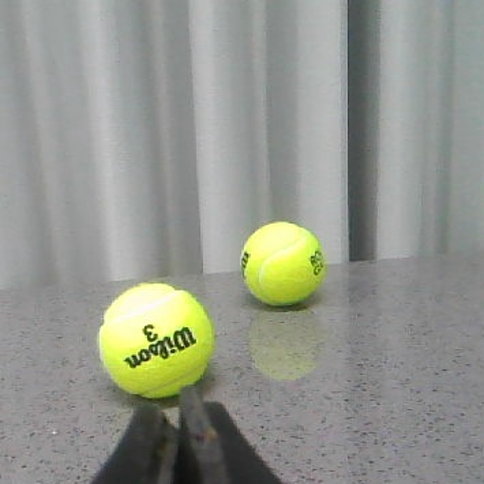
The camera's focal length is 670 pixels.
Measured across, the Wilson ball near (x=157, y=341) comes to 3 in.
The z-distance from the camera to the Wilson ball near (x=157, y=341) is 15 in.
